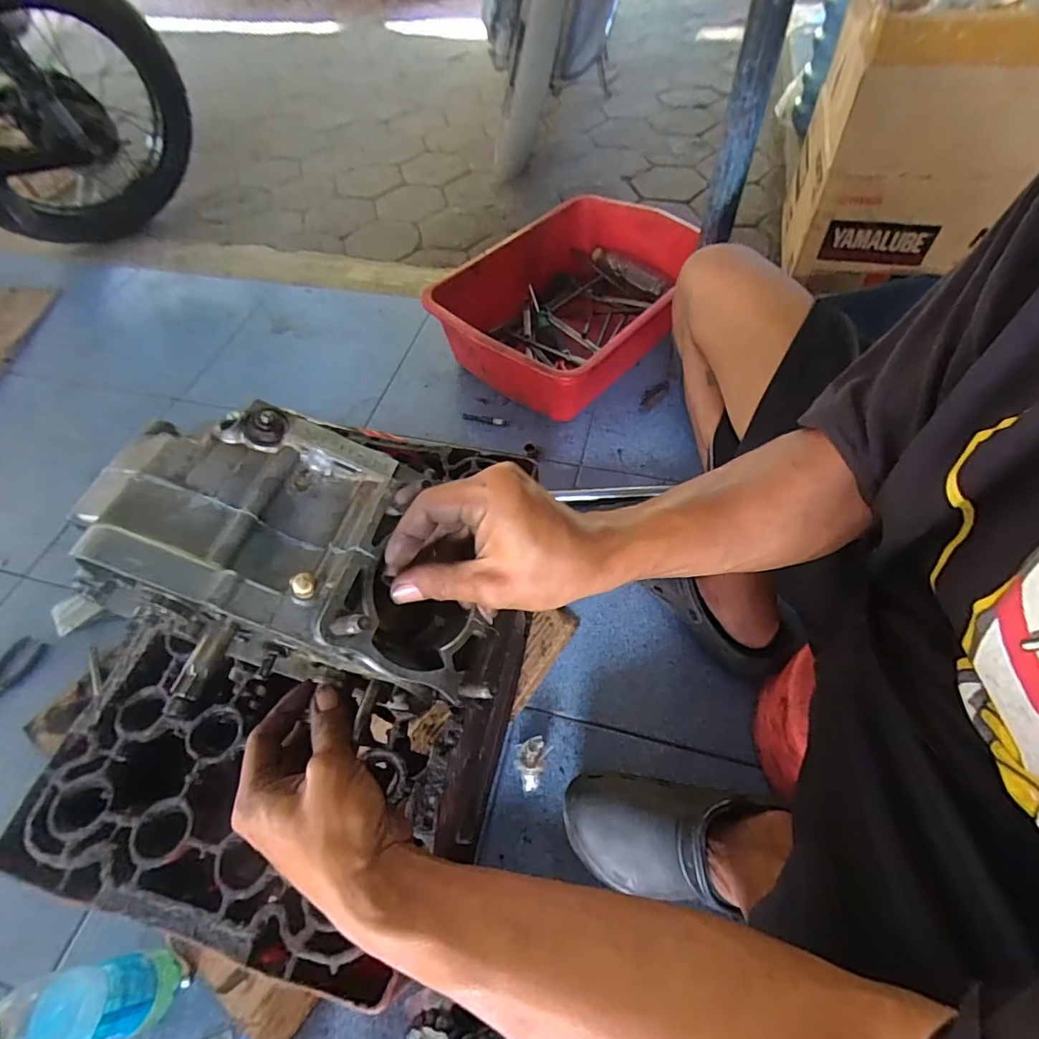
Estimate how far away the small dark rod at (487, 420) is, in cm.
93.2
